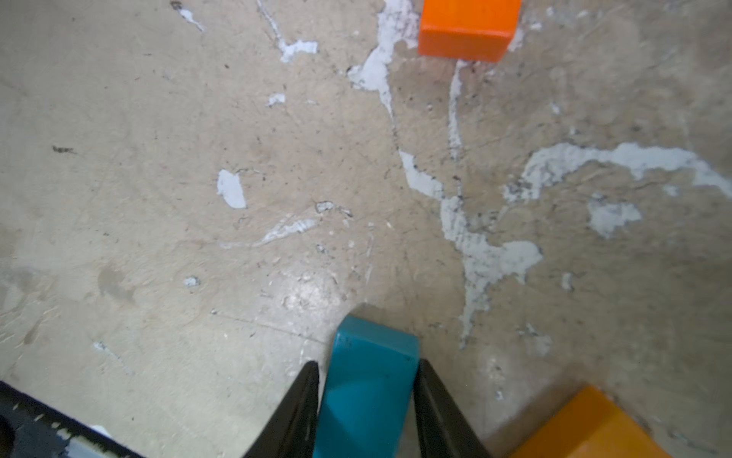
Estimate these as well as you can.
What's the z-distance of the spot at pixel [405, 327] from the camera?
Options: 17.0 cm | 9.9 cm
9.9 cm
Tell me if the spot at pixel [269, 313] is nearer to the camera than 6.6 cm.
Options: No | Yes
No
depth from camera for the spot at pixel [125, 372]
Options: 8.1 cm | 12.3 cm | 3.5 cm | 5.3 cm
12.3 cm
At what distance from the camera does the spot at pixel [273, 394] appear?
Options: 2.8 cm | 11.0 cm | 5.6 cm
11.0 cm
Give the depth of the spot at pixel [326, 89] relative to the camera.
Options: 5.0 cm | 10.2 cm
10.2 cm
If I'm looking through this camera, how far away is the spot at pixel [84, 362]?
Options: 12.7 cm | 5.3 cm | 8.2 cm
12.7 cm
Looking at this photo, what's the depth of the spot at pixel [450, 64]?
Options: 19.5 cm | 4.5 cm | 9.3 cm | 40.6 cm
9.3 cm
